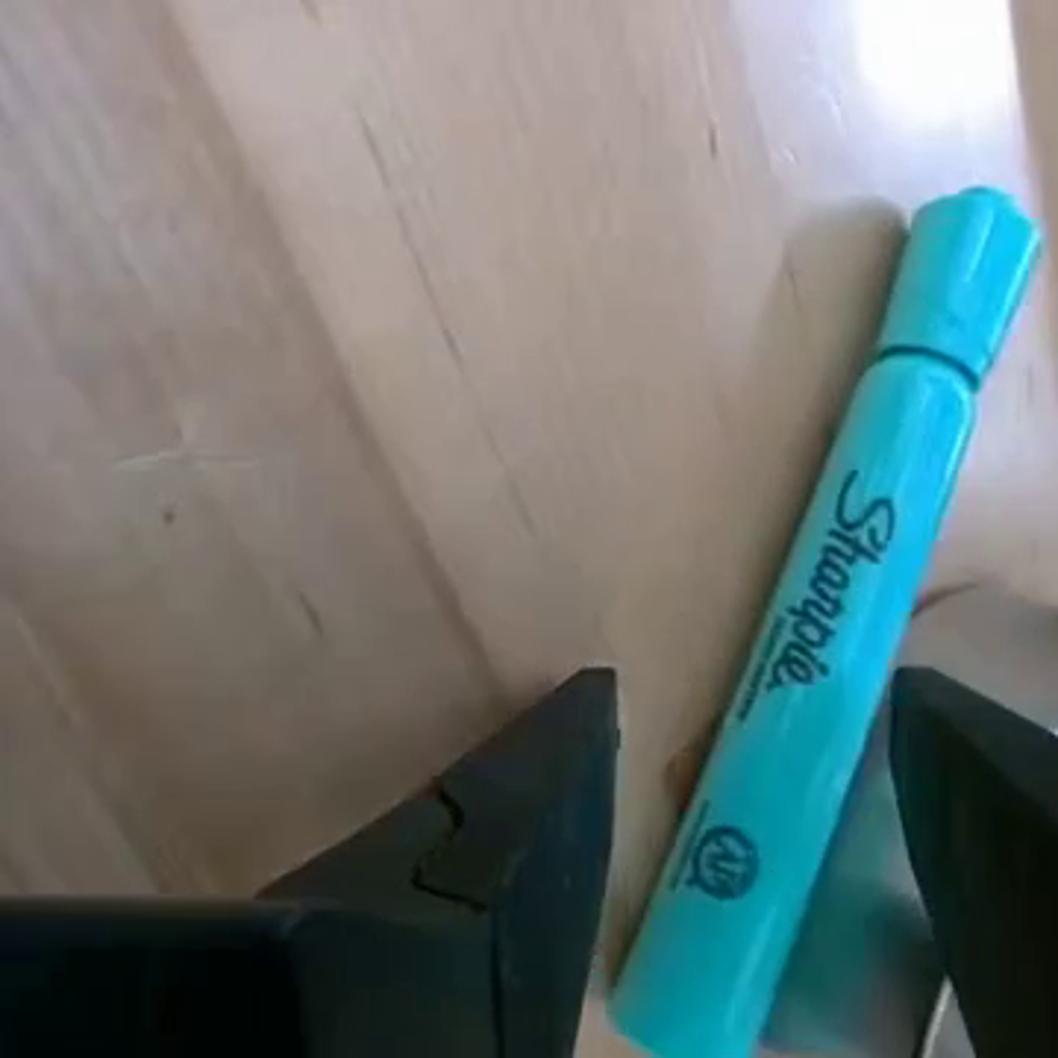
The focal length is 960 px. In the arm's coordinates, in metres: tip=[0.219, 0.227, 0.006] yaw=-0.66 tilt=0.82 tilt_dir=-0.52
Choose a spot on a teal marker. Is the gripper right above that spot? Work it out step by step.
Teal marker: at (692, 1000)
Spot straight below the gripper: (653, 680)
Error right in the image ≈ -0.009 m, ignoring height (the point only appears right of the landing spot because of the viewpoint)
Error up in the image ≈ -0.032 m
Image right, in the arm's axes = (cos(yaw), sin(yaw)) = (cos(-0.66), sin(-0.66)) = (0.790, -0.613)
Image up, in the arm's axes = (-sin(yaw), cos(yaw)) = (0.613, 0.790)
Move = error right · image right + error up · image up = -0.009 · (0.790, -0.613) + (-0.032) · (0.613, 0.790) = (-0.027, -0.020) m
New position = tip + move = (0.219, 0.227) + (-0.027, -0.020) = (0.192, 0.207) m
Length of the move = √((-0.027)² + (-0.020)²) = 0.034 m
Lined up (within 0.02 m)? 0.034 ≥ 0.02, so no
